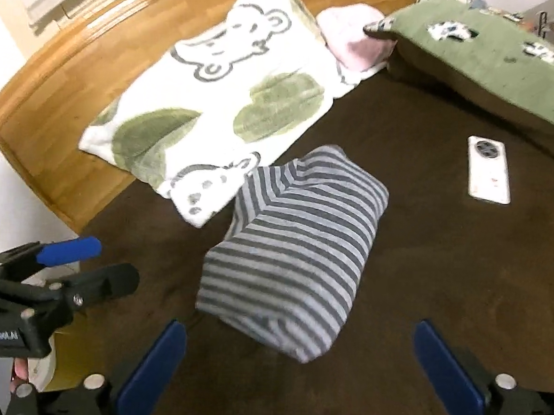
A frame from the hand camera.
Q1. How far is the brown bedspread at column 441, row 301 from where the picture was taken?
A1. approximately 36.5 centimetres

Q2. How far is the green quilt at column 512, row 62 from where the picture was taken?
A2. approximately 42.5 centimetres

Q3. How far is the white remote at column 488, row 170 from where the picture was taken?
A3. approximately 45.0 centimetres

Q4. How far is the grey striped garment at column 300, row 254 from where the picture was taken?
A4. approximately 34.1 centimetres

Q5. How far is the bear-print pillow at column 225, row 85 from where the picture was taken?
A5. approximately 59.8 centimetres

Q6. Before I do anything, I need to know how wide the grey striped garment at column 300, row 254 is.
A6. approximately 20.1 centimetres

